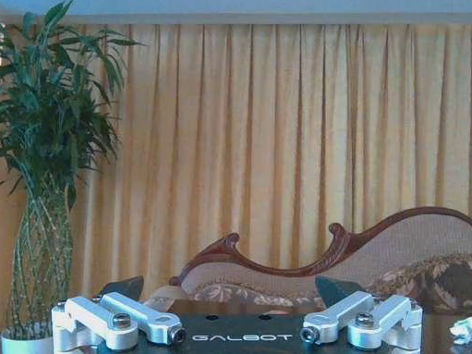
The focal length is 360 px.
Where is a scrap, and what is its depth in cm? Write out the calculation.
Position in the image: (468, 329)
Edge pixels: (466, 318), (467, 343)
Apparent span = sqrt((467 - 466)^2 + (343 - 318)^2) = 25 px
Real span ≈ 4.3 cm
Depth = focal length * real span / apparent span = 360 * 4.3 / 25 = 61.9 cm
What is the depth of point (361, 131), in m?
2.49
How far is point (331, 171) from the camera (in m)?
2.45
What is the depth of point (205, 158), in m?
2.56
